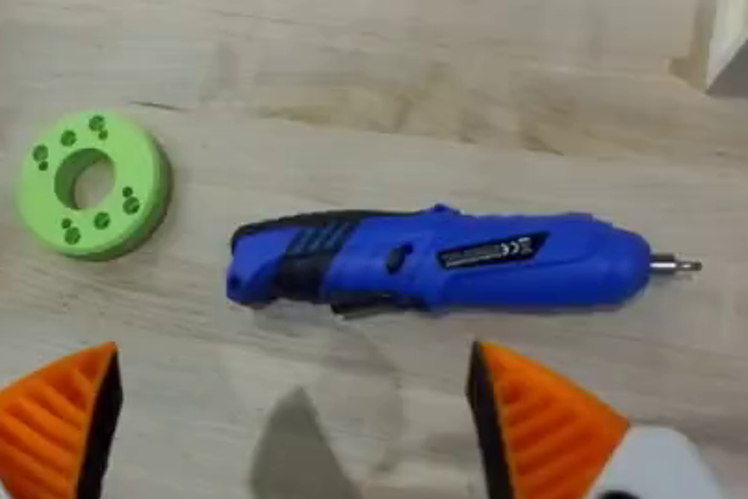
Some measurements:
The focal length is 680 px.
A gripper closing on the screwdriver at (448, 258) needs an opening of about 1.8 in.
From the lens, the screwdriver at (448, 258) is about 12.6 in away.
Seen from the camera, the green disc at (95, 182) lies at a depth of 16.1 in.
